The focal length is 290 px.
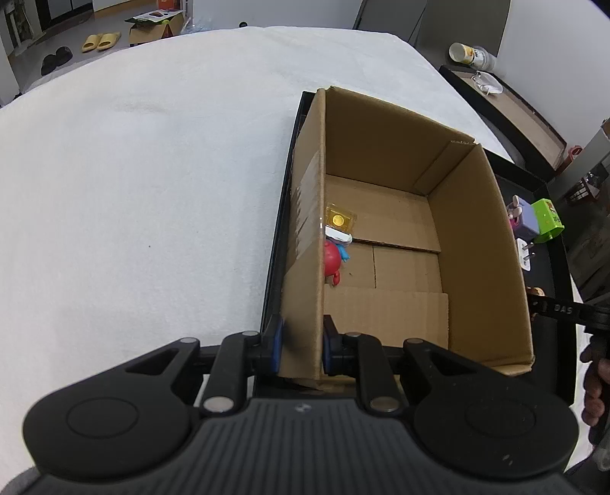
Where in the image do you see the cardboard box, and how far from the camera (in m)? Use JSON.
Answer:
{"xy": [477, 244], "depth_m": 0.203}

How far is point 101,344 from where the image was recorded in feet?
0.59

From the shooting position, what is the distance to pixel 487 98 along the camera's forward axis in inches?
21.91

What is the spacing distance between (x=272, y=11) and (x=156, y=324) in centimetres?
158.0

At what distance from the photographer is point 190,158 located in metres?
0.27

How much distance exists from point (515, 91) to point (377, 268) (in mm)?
953

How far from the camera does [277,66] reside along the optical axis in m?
0.37

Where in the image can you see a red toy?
[332,261]

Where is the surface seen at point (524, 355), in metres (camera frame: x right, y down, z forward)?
(0.151, 0.070, 0.139)

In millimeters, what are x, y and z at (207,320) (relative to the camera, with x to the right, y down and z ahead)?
(-73, 52, 207)

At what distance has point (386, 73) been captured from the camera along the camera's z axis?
42.0cm

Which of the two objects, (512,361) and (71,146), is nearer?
(512,361)

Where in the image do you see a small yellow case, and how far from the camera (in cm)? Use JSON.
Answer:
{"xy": [340, 221], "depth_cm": 22.6}

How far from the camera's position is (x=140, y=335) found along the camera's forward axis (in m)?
0.19

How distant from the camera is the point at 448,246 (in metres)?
0.24

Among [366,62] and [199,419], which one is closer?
[199,419]

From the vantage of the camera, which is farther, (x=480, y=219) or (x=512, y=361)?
(x=480, y=219)

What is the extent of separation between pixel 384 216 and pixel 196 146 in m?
0.21

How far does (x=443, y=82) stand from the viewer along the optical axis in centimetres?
45.8

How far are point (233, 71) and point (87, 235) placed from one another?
0.994ft
